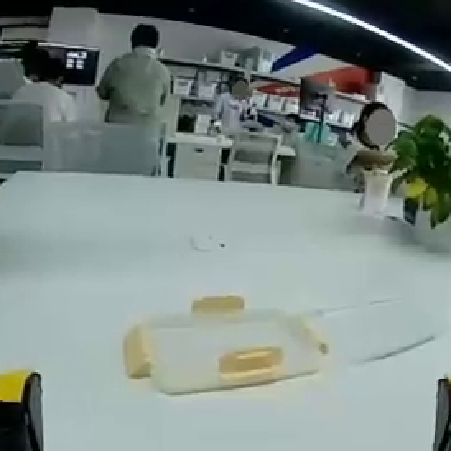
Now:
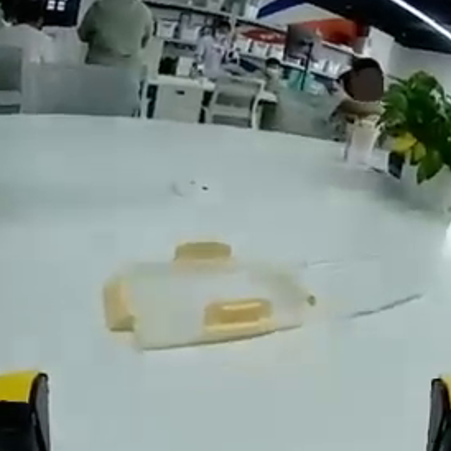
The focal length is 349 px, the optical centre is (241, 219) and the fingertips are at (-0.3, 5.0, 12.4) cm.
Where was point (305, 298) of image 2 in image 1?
[318, 346]
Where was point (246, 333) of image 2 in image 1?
[260, 379]
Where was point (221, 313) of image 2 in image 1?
[236, 362]
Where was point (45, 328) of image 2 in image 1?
[64, 368]
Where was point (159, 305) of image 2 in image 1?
[176, 354]
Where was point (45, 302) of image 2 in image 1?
[66, 348]
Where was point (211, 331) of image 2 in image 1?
[226, 378]
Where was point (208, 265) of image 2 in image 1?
[223, 318]
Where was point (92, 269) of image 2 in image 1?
[112, 320]
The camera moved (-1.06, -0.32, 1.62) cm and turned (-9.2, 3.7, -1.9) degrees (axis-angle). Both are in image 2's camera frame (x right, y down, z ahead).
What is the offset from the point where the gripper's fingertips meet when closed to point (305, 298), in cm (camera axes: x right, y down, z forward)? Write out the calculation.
Match in image 1: (318, 346)
Lens distortion: too large to triangulate
Depth ~ 36.1 cm
Right of the camera ~ 6.8 cm
Down from the camera ~ 8.5 cm
From the fingertips = (right, down, depth) - fingertips = (6.8, 8.5, 36.1) - (-0.3, 5.0, 12.4) = (7.1, 3.5, 23.7) cm
If I closed now, would that point be between the fingertips? no
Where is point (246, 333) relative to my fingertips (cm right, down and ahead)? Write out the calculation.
Match in image 1: (260, 379)
Lens distortion: too large to triangulate
Depth ~ 28.9 cm
Right of the camera ~ 0.4 cm
Down from the camera ~ 9.8 cm
From the fingertips = (right, down, depth) - fingertips = (0.4, 9.8, 28.9) - (-0.3, 5.0, 12.4) = (0.7, 4.8, 16.5) cm
If I closed now, would that point be between the fingertips? no
